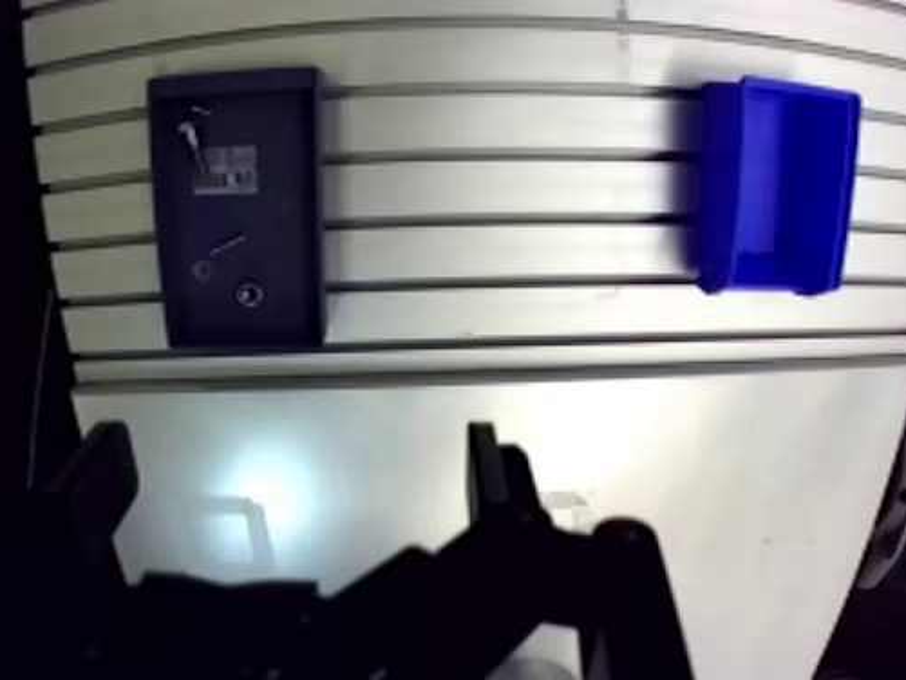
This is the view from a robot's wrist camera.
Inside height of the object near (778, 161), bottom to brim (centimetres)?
7.3
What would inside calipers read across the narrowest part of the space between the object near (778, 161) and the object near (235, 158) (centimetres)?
28.1
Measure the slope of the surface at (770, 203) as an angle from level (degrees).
1
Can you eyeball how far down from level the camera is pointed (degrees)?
71
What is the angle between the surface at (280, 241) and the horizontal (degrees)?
1
